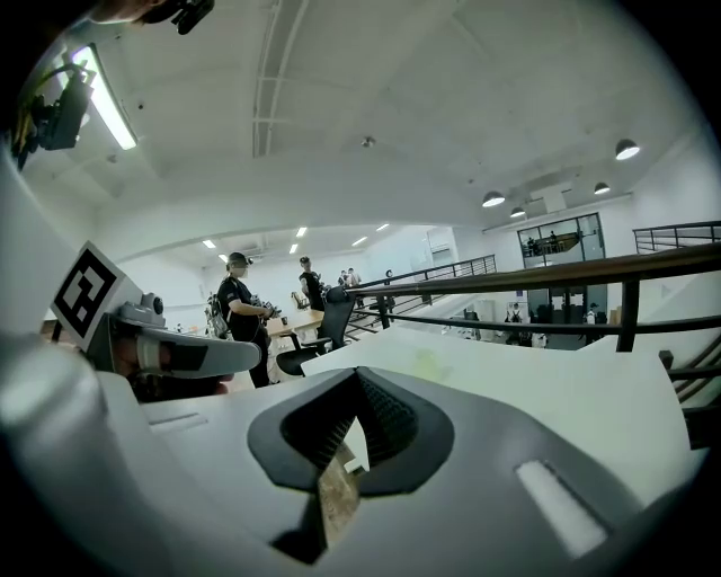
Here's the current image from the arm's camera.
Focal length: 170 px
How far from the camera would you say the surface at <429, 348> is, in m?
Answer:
Estimated at 0.650 m.
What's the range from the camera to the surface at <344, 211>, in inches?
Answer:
109.9 in from the camera.
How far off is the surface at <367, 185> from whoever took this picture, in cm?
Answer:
Looks like 290.1 cm.
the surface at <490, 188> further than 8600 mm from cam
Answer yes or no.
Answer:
No
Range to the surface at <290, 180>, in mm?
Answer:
It's 2306 mm away.
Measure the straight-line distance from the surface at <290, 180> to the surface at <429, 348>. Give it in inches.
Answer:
They're about 113.1 in apart.
